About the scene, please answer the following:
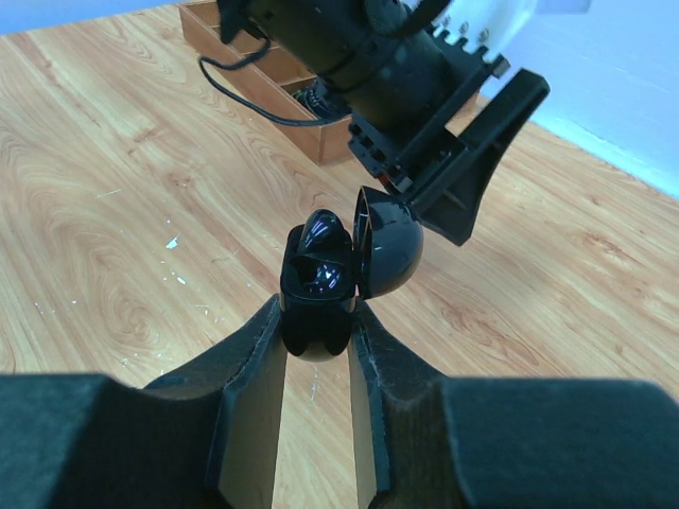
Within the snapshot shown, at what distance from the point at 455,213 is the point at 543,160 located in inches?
11.83

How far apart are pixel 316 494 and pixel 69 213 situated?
317 mm

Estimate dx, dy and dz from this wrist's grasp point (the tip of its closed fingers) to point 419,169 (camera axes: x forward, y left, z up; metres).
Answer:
(0.090, -0.055, 0.067)

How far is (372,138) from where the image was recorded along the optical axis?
259mm

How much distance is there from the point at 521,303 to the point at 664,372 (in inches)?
4.63

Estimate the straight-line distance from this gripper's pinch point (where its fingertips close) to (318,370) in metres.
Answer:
0.162

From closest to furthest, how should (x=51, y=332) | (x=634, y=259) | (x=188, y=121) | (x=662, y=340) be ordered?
(x=51, y=332) < (x=662, y=340) < (x=634, y=259) < (x=188, y=121)

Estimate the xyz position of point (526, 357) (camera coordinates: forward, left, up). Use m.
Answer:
(0.322, -0.149, -0.083)

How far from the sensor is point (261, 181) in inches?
16.67

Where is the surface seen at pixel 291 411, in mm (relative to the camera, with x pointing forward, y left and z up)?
(276, 30, -107)

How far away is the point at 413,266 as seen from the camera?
0.108 metres

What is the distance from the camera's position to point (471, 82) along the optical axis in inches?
8.51

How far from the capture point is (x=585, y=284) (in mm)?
378

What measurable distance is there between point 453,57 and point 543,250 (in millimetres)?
245

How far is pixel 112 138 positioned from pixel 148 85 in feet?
0.382

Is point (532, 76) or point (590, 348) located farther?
point (590, 348)

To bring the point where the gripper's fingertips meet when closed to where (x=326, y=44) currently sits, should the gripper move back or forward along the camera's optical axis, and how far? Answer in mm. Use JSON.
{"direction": "forward", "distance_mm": 44}

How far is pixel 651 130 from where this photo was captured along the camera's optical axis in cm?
49.0

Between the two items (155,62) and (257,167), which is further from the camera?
(155,62)

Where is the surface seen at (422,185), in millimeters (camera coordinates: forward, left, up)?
(237, -50, 38)

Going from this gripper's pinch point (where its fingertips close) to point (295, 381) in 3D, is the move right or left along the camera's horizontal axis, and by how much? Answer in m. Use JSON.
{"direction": "left", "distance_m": 0.022}

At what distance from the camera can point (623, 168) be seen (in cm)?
51.5

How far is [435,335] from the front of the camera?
0.327 m

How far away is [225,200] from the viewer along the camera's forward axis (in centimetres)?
40.0

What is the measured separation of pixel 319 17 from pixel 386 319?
0.731 ft

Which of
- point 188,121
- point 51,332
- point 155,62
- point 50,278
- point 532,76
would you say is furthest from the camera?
point 155,62

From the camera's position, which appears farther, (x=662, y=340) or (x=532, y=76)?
(x=662, y=340)
